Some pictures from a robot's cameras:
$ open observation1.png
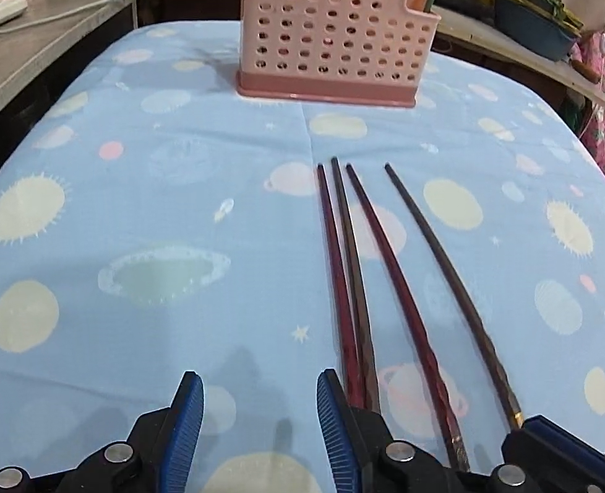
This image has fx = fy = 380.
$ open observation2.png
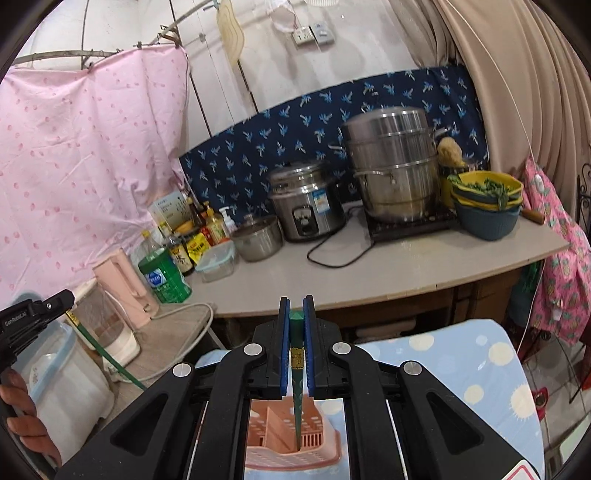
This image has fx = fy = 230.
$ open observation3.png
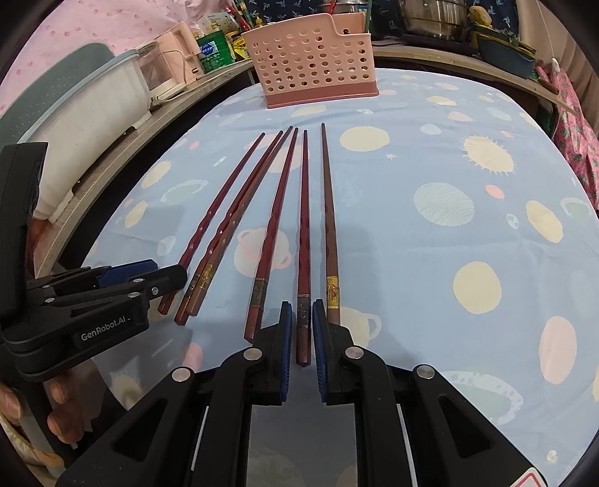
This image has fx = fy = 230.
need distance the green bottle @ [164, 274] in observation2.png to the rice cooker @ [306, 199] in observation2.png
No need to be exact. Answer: 0.52 m.
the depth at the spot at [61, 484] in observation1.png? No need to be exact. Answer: 0.06 m.
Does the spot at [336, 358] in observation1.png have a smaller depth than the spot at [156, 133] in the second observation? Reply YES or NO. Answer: YES.
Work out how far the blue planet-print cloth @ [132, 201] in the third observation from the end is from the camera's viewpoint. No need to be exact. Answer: 0.23 m.
